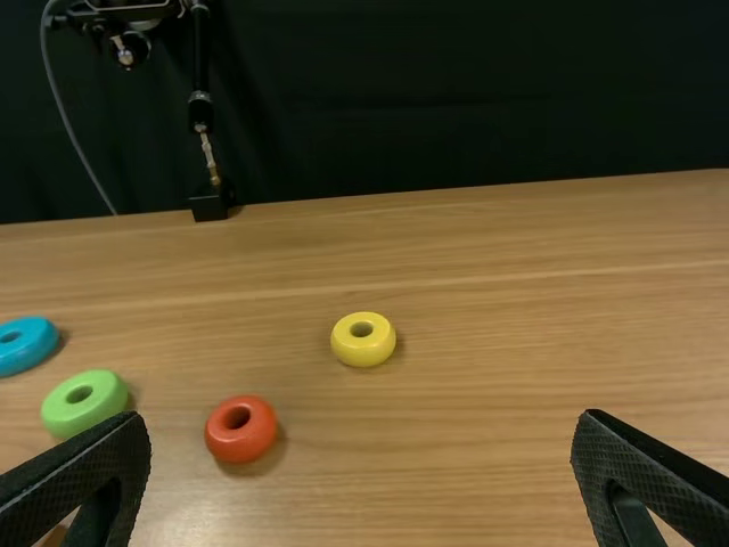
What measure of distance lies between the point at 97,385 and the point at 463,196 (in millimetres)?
455

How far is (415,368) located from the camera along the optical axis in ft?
1.056

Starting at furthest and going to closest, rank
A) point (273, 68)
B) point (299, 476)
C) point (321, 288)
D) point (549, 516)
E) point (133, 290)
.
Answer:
point (273, 68)
point (133, 290)
point (321, 288)
point (299, 476)
point (549, 516)

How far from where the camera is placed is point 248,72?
637 mm

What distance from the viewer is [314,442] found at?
27.6 cm

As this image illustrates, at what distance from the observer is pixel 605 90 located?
620 mm

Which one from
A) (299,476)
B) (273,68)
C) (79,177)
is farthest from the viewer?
(79,177)

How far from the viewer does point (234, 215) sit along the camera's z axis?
596 mm

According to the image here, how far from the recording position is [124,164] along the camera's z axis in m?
0.707

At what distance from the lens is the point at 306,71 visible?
24.85 inches

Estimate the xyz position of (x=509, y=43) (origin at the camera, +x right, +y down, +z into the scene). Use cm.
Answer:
(20.8, -31.6, 59.7)

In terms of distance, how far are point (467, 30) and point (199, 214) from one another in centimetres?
43.8

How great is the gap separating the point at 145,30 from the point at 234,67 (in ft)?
0.559

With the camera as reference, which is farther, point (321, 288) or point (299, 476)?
point (321, 288)

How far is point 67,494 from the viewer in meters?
0.071

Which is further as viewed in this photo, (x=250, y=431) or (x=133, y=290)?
(x=133, y=290)

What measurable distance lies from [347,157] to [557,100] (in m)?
0.316

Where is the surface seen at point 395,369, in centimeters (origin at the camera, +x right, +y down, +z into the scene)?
(2.8, 6.9, 32.3)

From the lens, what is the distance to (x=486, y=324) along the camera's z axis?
1.167ft

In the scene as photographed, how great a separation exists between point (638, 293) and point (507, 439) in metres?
0.199

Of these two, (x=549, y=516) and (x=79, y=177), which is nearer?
(x=549, y=516)

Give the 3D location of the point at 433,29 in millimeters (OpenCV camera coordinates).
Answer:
(103, -334, 594)

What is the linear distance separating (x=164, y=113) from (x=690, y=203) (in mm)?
710
